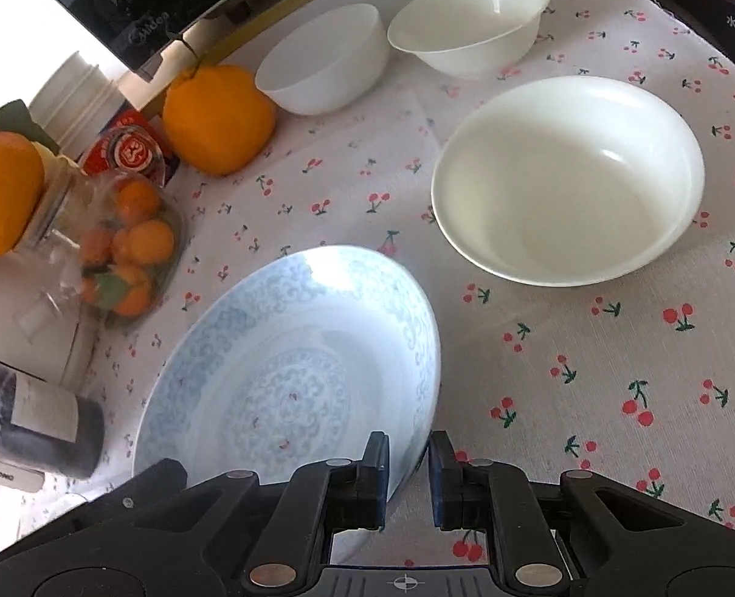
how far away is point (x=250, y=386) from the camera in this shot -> Roughly 7.8 inches from the viewpoint.
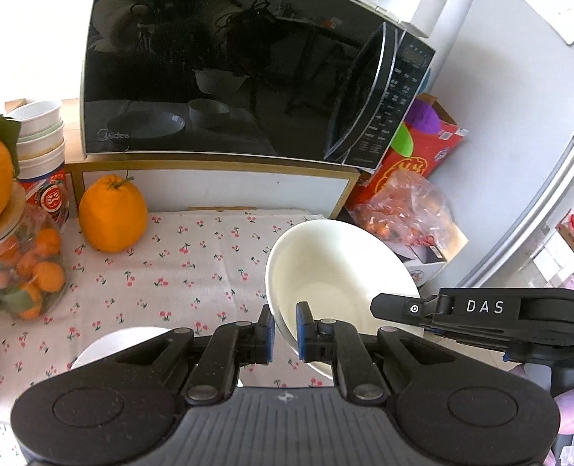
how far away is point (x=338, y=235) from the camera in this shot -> Roughly 8.0 inches from the viewpoint.
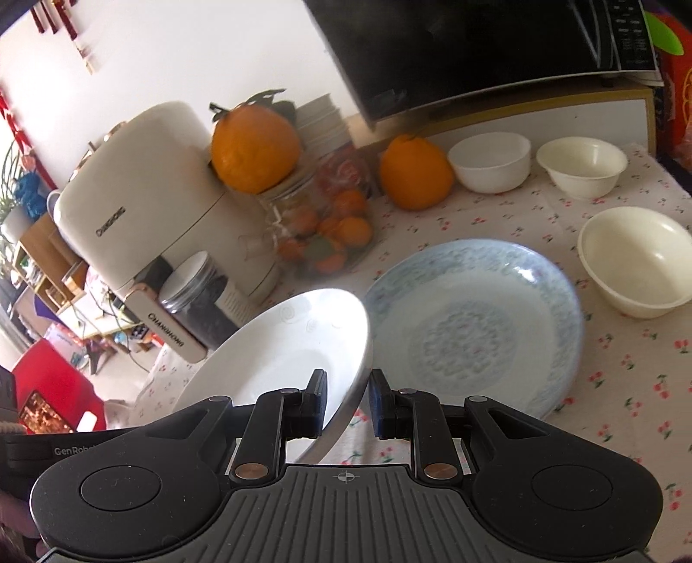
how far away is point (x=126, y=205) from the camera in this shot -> Roughly 10.9 inches from the viewpoint.
